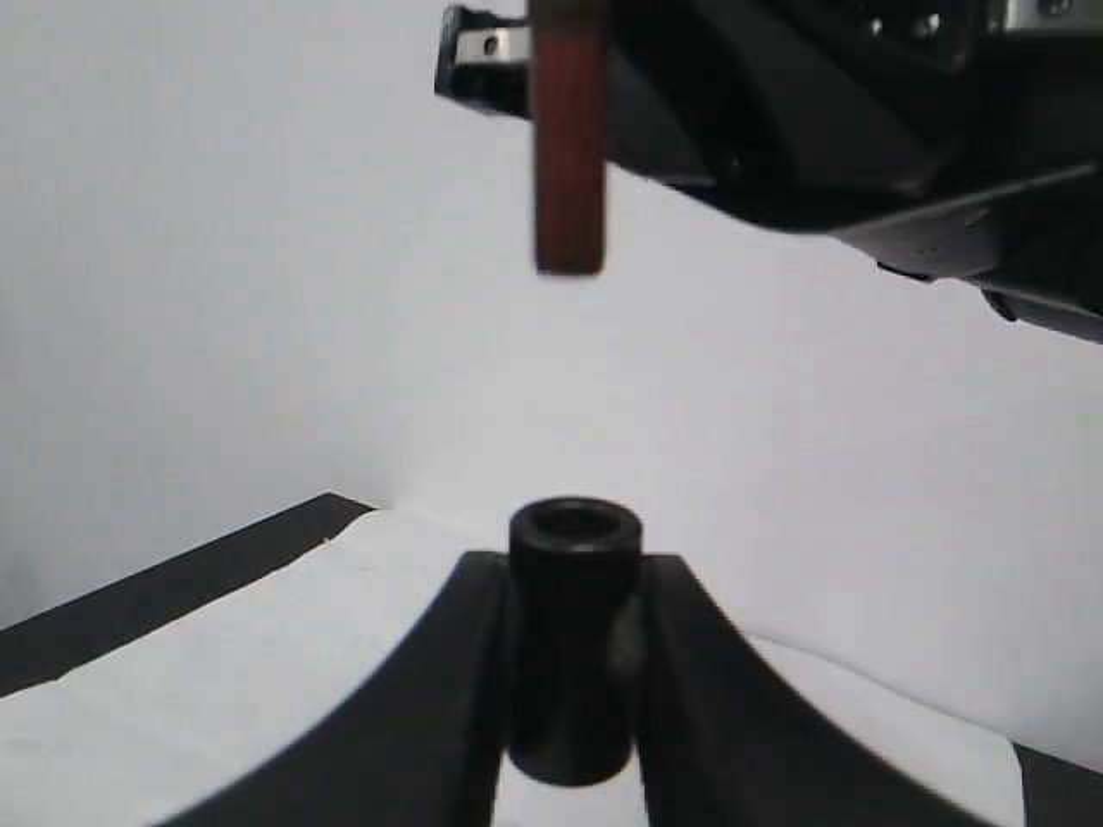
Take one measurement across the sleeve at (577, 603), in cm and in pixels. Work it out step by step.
Actual size ≈ 3.5 cm
Edge pixels: (577, 497), (577, 786)
Size in pixels = 786 - 497 = 289 px
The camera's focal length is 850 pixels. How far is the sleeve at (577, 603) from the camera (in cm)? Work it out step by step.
Depth = focal length · actual size / size in pixels = 850 · 3.5 / 289 = 10.3 cm
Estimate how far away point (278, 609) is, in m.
0.66
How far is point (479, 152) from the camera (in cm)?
69.2
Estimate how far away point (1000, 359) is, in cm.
58.1
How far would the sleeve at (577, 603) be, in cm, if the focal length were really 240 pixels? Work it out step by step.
Depth = focal length · actual size / size in pixels = 240 · 3.5 / 289 = 2.9 cm
